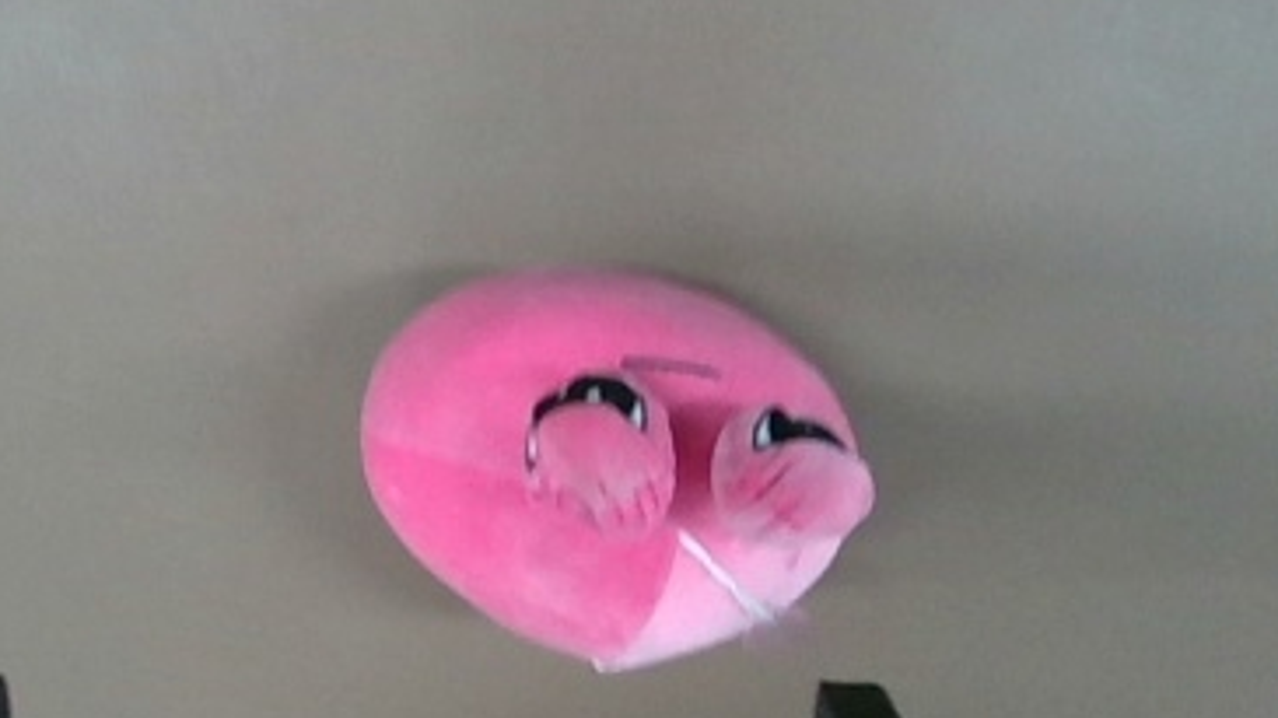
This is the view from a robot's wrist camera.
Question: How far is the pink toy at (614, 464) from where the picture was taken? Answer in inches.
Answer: 16.1 in

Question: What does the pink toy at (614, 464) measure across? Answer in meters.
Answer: 0.172 m

